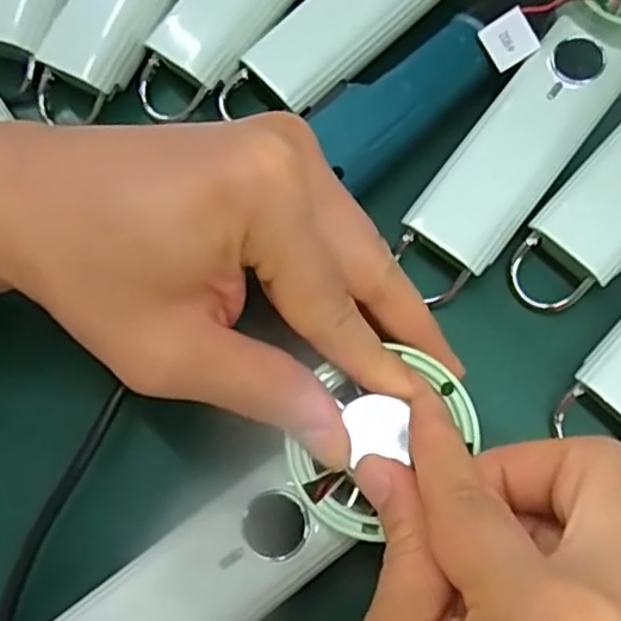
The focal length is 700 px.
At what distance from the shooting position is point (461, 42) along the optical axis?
11.84 inches

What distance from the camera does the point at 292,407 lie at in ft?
0.705

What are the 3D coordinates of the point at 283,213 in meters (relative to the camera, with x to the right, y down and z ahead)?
(-0.007, -0.026, 0.188)

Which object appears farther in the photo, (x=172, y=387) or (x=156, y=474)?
(x=156, y=474)

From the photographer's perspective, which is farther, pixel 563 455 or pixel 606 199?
pixel 606 199

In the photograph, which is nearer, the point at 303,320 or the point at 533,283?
the point at 303,320

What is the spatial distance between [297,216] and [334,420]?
0.217ft

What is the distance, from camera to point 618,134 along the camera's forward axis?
28.8 cm

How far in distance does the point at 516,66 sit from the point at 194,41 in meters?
0.146

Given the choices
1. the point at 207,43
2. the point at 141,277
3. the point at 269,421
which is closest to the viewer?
the point at 141,277

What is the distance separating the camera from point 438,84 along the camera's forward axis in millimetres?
300

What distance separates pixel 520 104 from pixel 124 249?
18.3cm

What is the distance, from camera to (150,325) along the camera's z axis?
0.195 meters

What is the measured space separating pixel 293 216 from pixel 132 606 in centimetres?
14.1

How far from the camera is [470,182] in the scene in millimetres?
285

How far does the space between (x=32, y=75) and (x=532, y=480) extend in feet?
0.951

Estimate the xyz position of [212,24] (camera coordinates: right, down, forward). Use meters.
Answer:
(-0.044, -0.131, 0.322)

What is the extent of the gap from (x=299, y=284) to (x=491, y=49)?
0.163 meters

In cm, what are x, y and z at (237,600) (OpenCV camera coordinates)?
(-2.3, 9.3, 23.4)

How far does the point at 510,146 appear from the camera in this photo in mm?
284

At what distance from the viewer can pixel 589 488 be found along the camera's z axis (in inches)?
7.03

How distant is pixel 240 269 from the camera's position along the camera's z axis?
0.198 m

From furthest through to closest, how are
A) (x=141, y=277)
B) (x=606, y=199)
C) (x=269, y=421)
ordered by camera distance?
(x=606, y=199)
(x=269, y=421)
(x=141, y=277)
